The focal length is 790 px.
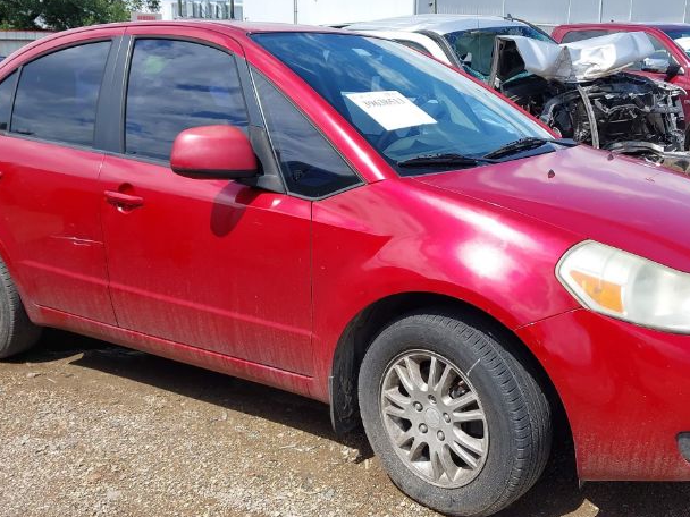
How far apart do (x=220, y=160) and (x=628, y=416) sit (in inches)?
63.5

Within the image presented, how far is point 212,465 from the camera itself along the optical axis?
3.17m

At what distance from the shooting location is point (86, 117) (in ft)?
11.8

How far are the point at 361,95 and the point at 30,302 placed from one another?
2.00 metres

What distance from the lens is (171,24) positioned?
11.6 ft

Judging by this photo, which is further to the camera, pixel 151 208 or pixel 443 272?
pixel 151 208

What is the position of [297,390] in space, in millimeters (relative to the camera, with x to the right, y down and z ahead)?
(-182, 511, 3072)

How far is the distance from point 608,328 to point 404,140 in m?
1.11

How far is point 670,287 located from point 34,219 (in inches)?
109

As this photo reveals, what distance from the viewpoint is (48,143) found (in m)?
3.70

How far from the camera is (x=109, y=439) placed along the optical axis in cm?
341

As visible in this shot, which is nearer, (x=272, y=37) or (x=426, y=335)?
(x=426, y=335)

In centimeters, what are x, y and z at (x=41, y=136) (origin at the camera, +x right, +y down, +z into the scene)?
(-142, -57, 375)

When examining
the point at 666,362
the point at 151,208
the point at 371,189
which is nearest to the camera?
the point at 666,362

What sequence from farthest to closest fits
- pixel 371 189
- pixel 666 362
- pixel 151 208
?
pixel 151 208 > pixel 371 189 > pixel 666 362

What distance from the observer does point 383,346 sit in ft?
8.95

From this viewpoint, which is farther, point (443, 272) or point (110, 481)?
point (110, 481)

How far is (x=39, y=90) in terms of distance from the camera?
3.86 metres

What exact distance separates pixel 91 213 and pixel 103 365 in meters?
1.12

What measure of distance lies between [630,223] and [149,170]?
1904mm

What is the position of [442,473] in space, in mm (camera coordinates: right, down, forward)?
(332, 735, 2703)

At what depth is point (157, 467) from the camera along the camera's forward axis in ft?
10.4

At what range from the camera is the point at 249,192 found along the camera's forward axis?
299cm
